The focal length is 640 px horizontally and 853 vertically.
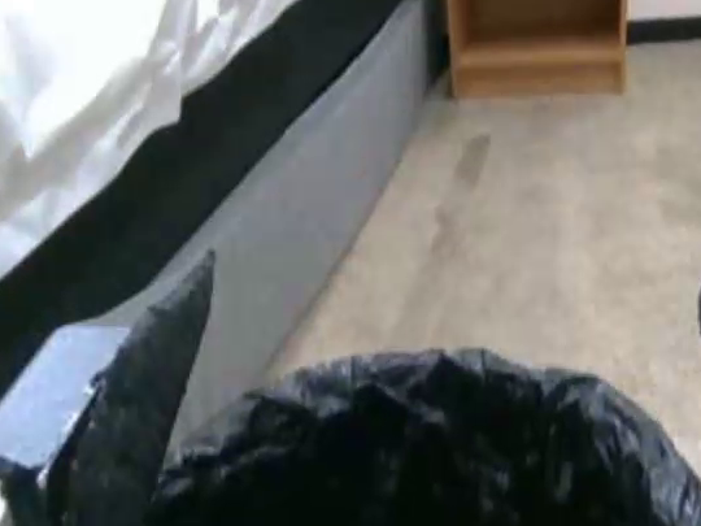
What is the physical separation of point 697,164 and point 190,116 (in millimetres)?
877

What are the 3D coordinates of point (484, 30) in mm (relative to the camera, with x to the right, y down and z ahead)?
(365, -470, 1695)

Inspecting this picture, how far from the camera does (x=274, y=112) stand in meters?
0.874

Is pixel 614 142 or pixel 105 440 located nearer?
pixel 105 440

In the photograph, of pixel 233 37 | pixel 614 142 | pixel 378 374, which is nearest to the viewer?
pixel 378 374

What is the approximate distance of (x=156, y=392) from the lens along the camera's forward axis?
0.367ft

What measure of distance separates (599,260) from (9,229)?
2.479ft

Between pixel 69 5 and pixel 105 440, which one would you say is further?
pixel 69 5

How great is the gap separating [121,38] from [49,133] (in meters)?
0.088

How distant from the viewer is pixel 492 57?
150.2cm

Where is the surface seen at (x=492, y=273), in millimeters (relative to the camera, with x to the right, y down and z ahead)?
(215, 12, 934)

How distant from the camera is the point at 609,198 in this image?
41.14 inches

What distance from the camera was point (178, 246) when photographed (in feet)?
2.217

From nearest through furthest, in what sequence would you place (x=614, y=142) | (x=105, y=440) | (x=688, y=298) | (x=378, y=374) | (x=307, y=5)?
(x=105, y=440) < (x=378, y=374) < (x=688, y=298) < (x=307, y=5) < (x=614, y=142)

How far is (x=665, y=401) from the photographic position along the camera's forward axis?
0.675m

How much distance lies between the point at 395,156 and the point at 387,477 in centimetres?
96.9

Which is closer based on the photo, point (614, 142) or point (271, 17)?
point (271, 17)

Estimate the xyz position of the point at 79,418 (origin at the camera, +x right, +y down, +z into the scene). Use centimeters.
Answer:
(-3.7, 1.6, 8.9)

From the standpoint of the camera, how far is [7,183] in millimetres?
434

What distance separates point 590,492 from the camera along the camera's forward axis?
282 millimetres

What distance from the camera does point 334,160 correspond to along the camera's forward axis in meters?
1.000

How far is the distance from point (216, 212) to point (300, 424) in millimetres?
453

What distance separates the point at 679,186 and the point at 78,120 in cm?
93.8
